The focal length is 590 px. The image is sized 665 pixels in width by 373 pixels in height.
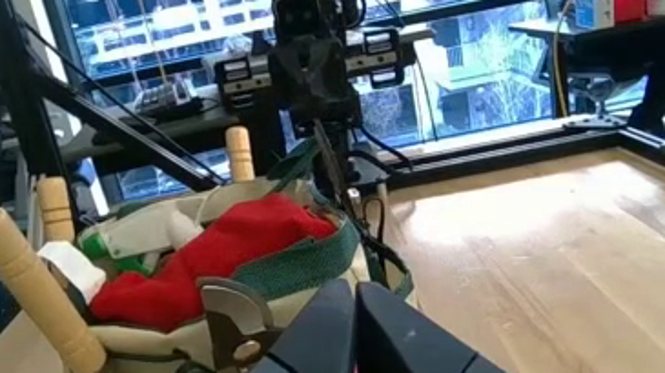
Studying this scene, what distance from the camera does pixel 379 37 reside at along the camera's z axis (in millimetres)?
585

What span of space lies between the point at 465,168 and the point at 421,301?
1.076 feet

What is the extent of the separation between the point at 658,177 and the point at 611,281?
0.797ft

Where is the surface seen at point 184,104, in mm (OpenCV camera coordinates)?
(-319, -176, 1261)

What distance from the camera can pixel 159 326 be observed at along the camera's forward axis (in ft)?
0.92

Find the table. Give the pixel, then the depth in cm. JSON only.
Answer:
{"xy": [567, 273], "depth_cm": 49.1}

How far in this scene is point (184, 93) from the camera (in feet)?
4.45

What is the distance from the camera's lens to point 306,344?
0.251 ft

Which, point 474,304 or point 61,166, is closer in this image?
point 474,304

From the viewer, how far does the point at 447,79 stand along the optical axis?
380.5 cm

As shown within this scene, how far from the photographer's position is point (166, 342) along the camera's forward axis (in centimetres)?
26.3

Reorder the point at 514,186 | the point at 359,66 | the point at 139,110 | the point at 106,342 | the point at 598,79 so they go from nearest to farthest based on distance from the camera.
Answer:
the point at 106,342
the point at 359,66
the point at 514,186
the point at 139,110
the point at 598,79

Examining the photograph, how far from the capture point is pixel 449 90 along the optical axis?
147.81 inches

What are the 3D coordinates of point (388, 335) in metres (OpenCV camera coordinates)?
(0.008, 0.020, 0.080)

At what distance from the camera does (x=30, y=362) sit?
1.646 feet

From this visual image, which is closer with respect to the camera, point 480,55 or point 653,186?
point 653,186

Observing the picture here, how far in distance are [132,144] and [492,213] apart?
0.44 metres

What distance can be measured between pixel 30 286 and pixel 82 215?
58.8 centimetres
